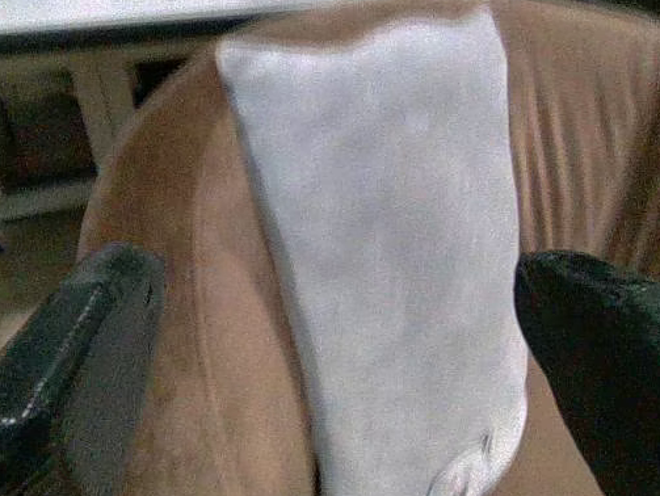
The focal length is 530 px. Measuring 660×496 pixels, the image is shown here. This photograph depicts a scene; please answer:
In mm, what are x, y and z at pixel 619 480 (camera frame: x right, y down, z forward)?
(41, 33, 78)

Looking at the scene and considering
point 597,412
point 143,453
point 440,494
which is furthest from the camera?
point 440,494

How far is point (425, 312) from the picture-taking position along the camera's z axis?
1.341 feet

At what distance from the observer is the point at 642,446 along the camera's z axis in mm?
73

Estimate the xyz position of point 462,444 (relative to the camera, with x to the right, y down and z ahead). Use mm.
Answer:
(117, 174, 482)

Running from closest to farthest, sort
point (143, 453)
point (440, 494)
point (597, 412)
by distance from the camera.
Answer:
1. point (597, 412)
2. point (143, 453)
3. point (440, 494)

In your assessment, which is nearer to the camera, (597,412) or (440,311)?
(597,412)

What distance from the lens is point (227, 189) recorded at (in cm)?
35.4

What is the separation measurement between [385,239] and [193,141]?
147 millimetres

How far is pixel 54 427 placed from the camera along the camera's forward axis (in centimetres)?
5.9

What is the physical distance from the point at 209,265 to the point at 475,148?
231mm

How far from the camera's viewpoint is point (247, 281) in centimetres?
37.8

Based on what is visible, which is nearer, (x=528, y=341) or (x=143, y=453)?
(x=528, y=341)

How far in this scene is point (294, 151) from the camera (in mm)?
329

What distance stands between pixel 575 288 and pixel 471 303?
1.225 ft

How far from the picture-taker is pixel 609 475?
80 mm

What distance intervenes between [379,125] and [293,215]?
0.278ft

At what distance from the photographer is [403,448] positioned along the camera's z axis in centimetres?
43.0

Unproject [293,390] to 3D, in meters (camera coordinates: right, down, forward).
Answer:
(-0.028, 0.107, 0.401)

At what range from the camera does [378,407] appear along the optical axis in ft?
1.333

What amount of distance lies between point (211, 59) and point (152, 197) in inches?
4.07

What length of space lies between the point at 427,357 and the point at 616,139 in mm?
352

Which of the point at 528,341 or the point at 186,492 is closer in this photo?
the point at 528,341
